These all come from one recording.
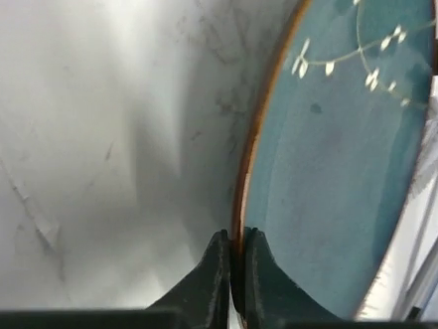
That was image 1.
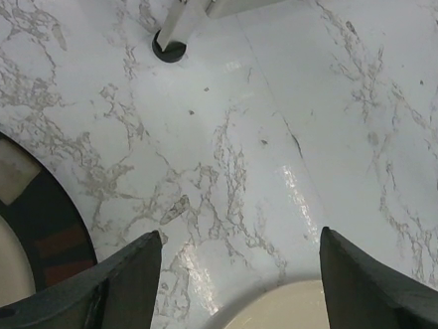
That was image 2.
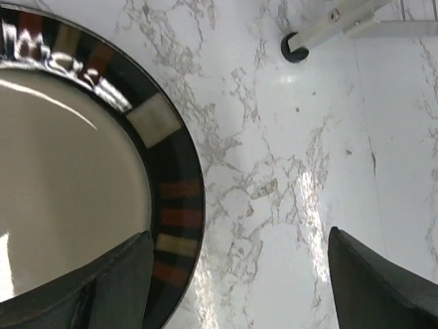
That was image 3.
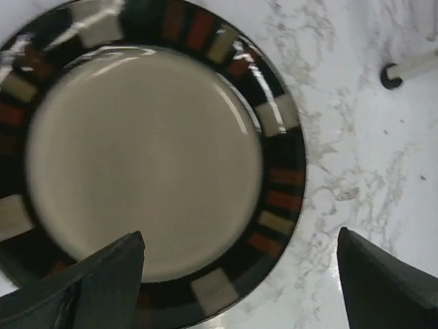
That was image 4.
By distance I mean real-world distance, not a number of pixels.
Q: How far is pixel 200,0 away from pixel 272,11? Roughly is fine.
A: 6 centimetres
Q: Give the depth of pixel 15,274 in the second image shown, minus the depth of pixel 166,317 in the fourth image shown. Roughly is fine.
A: -4 centimetres
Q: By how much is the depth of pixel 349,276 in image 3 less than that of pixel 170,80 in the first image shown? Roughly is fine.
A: 2 centimetres
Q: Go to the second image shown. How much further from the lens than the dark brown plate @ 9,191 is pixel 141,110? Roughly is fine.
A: 6 centimetres
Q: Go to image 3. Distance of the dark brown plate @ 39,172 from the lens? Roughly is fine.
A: 24 centimetres
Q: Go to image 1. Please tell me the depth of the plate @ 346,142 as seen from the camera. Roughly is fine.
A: 22 centimetres
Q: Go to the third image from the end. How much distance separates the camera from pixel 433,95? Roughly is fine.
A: 39 centimetres
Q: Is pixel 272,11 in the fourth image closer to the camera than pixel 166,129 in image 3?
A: No
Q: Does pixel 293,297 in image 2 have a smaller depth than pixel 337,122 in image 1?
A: No
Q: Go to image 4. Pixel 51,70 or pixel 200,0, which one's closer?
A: Pixel 51,70
